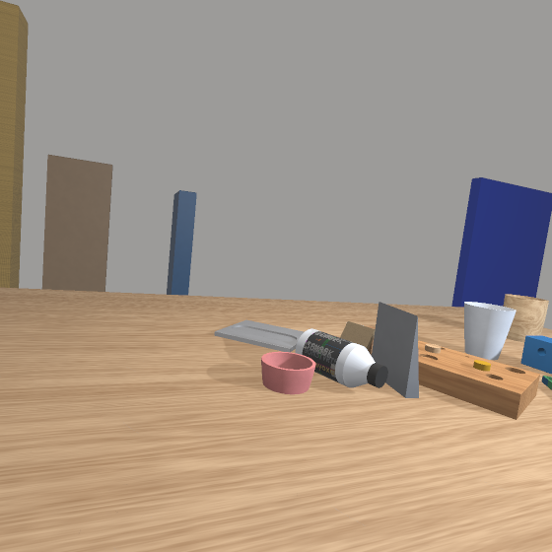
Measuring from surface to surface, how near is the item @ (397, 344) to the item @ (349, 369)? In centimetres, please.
2.9 cm

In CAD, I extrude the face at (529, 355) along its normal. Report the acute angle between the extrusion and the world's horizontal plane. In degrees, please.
0°

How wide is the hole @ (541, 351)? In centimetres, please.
1.5 cm

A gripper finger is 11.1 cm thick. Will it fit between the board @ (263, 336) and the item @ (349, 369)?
no

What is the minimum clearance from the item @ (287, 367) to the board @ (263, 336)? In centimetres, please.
10.6 cm

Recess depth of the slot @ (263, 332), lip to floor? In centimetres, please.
0.4 cm

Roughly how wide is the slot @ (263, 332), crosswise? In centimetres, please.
5.4 cm

